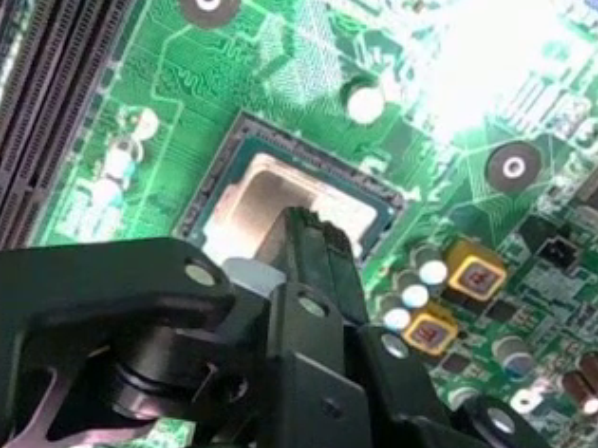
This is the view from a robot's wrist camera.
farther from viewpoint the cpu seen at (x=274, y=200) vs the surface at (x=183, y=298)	the cpu seen at (x=274, y=200)
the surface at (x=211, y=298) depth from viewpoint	0.108 meters
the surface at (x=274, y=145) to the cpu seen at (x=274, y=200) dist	0.012 meters
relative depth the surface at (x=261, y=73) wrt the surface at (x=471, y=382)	-0.041 meters
